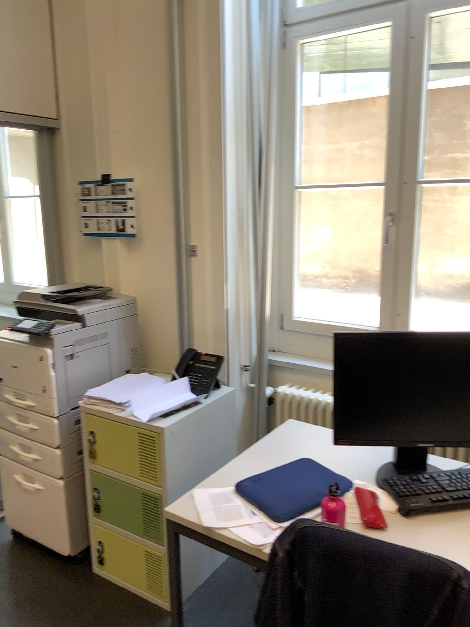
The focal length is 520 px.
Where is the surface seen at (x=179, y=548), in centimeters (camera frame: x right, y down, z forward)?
(-23, 99, 212)

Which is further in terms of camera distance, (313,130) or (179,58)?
(313,130)

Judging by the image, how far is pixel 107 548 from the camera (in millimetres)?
2318

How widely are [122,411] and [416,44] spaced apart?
2.04 metres

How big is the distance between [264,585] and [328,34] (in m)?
2.37

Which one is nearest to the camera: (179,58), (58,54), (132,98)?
(179,58)

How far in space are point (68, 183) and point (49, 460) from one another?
149 cm

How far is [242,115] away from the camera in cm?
251

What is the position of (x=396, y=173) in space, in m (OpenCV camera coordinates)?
(0.75, -0.61, 2.39)

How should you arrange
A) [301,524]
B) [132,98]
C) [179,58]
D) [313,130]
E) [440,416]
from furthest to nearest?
[313,130], [132,98], [179,58], [440,416], [301,524]

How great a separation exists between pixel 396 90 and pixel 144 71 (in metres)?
1.18

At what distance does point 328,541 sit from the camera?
3.41ft

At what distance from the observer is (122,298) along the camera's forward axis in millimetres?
2635

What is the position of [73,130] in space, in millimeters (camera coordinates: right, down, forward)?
(-883, -971, 2859)

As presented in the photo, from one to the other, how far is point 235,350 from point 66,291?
0.91 metres

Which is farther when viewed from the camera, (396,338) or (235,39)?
(235,39)

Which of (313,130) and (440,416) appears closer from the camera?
(440,416)

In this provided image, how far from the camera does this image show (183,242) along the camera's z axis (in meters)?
2.52

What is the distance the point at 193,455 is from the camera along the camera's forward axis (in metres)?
2.16

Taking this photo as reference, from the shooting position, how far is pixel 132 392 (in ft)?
7.40

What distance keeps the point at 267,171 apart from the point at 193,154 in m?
0.39

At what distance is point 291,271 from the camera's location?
9.10ft

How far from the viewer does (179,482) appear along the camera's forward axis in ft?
6.91
